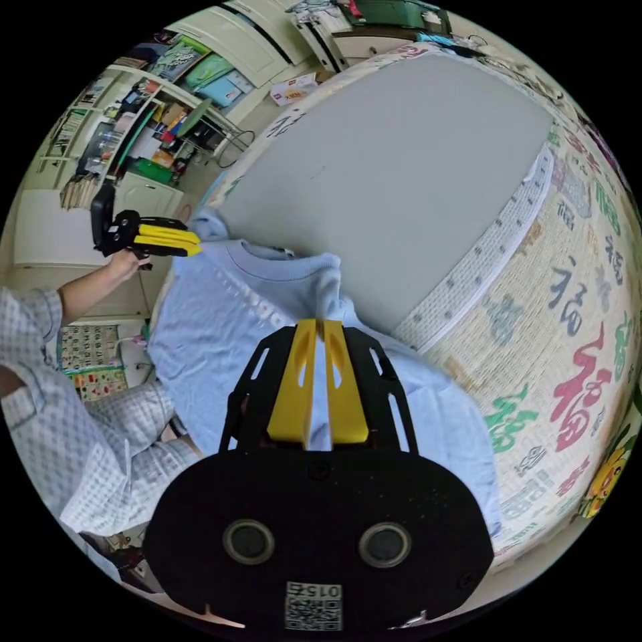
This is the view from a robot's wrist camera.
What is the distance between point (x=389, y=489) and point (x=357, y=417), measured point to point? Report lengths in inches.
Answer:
Approximately 1.1 inches.
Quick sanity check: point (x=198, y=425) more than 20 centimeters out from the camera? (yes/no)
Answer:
Yes.
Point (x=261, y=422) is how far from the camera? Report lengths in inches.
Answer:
Maybe 2.4 inches.
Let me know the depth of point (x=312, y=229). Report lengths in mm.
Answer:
Estimated at 286 millimeters.
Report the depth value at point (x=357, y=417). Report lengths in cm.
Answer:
It's 6.5 centimeters away.
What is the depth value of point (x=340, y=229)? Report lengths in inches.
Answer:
Point (x=340, y=229) sits about 10.6 inches away.
